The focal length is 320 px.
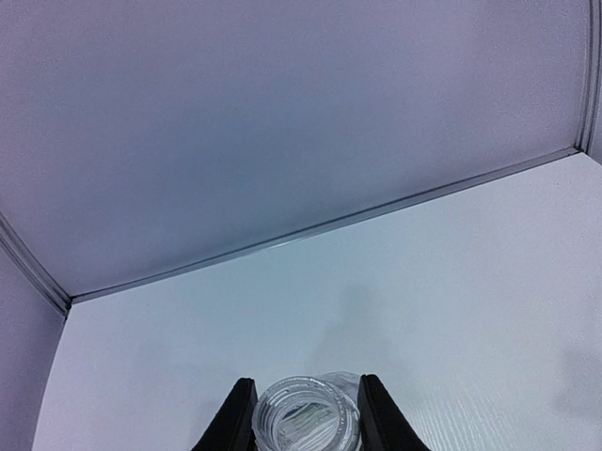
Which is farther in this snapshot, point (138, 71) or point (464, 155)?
point (464, 155)

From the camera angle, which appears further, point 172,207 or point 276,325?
point 172,207

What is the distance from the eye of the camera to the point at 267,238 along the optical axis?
54.4 cm

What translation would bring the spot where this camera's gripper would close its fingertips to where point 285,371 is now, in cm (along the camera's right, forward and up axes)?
(-1.0, 25.8, -12.7)

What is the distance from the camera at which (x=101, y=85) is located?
0.358 metres

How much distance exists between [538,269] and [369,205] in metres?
0.293

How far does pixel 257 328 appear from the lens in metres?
0.413

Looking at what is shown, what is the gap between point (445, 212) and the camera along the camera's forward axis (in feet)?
1.577

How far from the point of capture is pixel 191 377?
1.225ft

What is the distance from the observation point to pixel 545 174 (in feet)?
1.560

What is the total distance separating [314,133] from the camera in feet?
1.470

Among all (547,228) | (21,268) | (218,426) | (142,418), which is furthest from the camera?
(21,268)

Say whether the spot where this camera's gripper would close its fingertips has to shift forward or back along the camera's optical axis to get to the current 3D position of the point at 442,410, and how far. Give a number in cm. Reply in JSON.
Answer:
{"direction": "forward", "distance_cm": 16.9}

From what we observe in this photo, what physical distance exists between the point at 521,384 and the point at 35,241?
2.562 feet

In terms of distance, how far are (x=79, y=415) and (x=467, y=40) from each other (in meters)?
0.814

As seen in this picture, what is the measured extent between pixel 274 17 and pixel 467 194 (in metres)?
0.414

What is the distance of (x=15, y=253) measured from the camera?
463 millimetres

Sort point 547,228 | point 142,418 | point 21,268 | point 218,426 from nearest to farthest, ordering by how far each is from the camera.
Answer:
point 218,426 → point 142,418 → point 547,228 → point 21,268

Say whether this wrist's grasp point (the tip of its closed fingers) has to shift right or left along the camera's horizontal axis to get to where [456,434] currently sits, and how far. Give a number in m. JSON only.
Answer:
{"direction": "right", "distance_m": 0.159}

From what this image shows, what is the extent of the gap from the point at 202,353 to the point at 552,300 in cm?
46.4

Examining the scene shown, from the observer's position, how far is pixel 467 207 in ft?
1.561

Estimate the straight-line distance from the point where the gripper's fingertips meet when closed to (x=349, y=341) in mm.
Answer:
291

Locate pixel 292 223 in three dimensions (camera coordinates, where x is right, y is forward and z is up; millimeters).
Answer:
(-3, 534, -5)

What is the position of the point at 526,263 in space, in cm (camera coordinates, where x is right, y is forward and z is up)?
(31.8, 35.9, -6.0)

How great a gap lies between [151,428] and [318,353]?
23.7 centimetres

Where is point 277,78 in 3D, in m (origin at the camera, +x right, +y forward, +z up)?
(-0.022, 0.395, 0.186)
